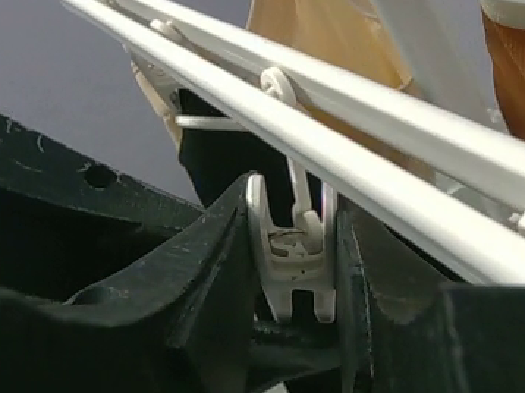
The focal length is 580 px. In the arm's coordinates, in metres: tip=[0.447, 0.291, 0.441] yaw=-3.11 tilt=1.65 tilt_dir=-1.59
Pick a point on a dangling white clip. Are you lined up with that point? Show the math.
Dangling white clip: pixel (295, 263)
Going straight down, the gripper lands at: (297, 191)
Error right in the image ≈ -0.002 m
Error up in the image ≈ -0.018 m
Image right, in the arm's axes = (cos(yaw), sin(yaw)) = (cos(-3.11), sin(-3.11)) = (-1.000, -0.032)
Image up, in the arm's axes = (-sin(yaw), cos(yaw)) = (0.032, -1.000)
Move = error right · image right + error up · image up = -0.002 · (-1.000, -0.032) + (-0.018) · (0.032, -1.000) = (0.001, 0.018) m
Goal = tip + move = (0.447, 0.291) + (0.001, 0.018) = (0.448, 0.309) m
Distance to move = √(0.001² + 0.018²) = 0.018 m
Lined up (within 0.02 m)? 0.018 < 0.02, so yes
